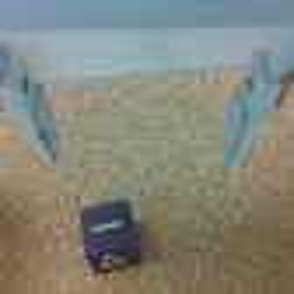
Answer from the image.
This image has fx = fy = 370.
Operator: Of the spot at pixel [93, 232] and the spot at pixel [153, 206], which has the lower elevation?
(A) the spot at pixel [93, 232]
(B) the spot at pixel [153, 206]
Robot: B
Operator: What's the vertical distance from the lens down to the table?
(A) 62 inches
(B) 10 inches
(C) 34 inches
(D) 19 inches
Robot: B
